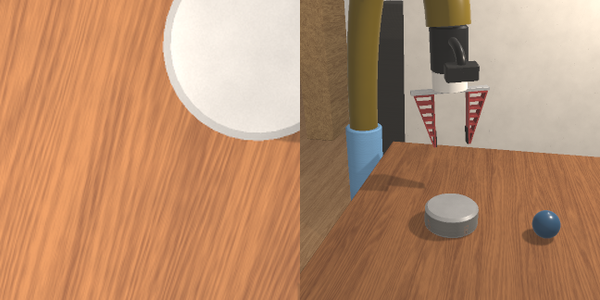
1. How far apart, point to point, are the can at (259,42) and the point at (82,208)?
~13.2cm
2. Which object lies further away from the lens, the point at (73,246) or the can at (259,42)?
The point at (73,246)
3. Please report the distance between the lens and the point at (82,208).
~24.7cm
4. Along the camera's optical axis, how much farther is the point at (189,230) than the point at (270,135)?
~4.8cm
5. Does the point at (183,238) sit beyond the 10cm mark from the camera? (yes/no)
Yes
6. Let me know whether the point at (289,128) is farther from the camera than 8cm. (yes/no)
Yes
